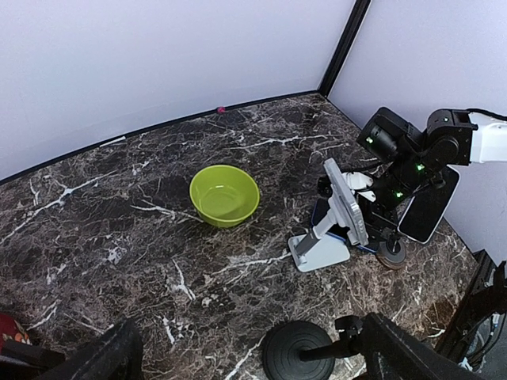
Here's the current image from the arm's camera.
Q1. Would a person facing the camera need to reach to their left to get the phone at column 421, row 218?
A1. Yes

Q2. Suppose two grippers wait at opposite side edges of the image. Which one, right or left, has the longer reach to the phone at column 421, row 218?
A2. Left

